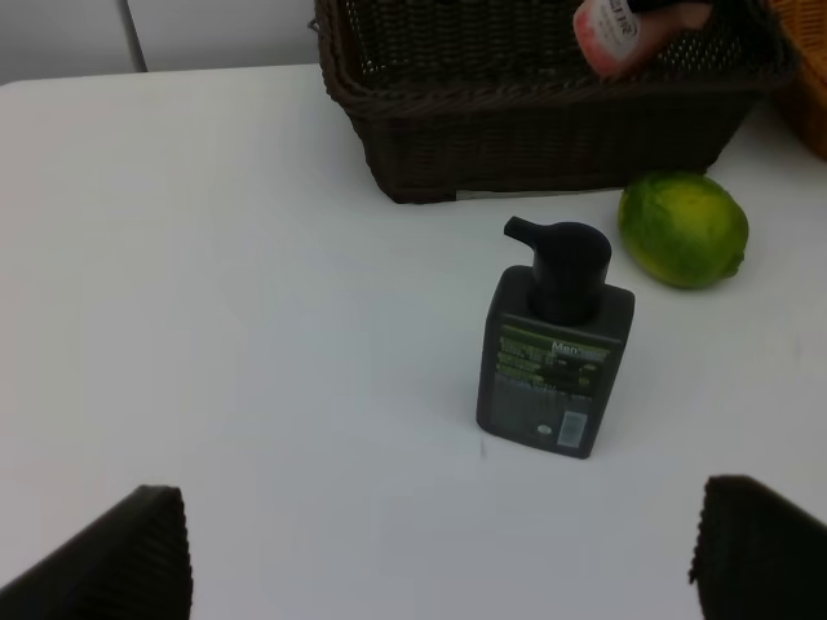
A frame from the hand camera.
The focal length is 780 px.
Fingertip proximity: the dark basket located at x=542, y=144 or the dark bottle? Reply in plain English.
The answer is the dark bottle.
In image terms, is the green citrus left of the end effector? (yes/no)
No
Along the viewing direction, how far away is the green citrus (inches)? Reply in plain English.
I'd estimate 18.1 inches.
